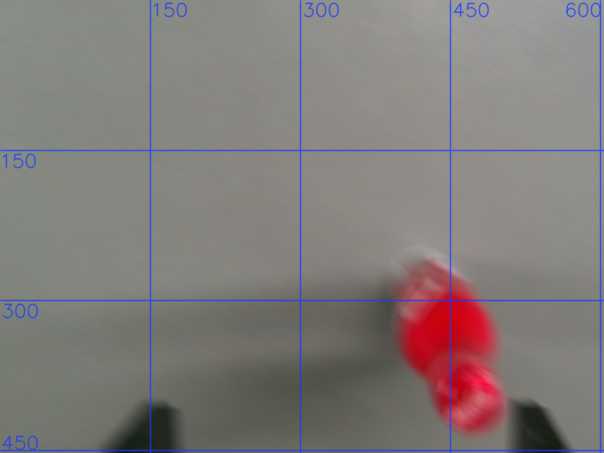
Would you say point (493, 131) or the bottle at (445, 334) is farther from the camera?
point (493, 131)
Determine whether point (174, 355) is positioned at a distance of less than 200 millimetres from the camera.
no
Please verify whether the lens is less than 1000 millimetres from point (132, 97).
yes
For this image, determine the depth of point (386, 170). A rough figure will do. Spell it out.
three hundred ninety-six millimetres
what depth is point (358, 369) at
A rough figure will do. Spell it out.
four hundred twenty millimetres
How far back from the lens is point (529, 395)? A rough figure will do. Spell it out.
four hundred eleven millimetres
